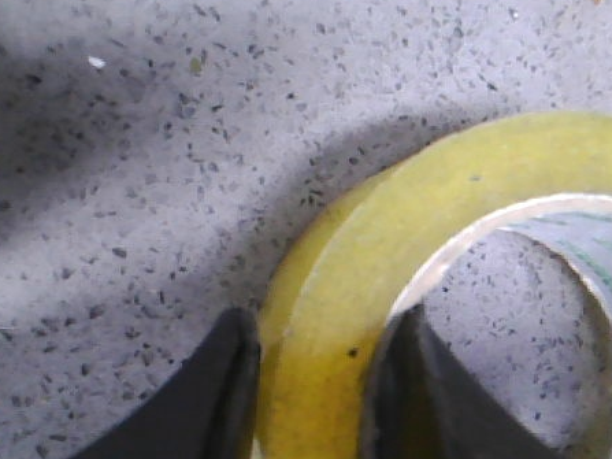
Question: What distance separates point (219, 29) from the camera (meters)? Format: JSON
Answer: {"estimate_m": 0.153}

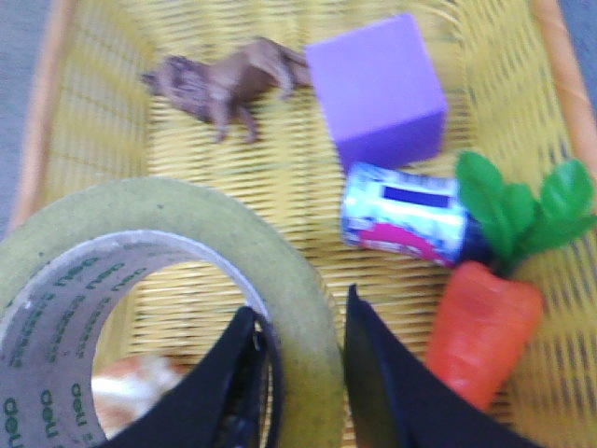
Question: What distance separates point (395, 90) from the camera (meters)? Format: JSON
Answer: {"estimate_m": 0.238}

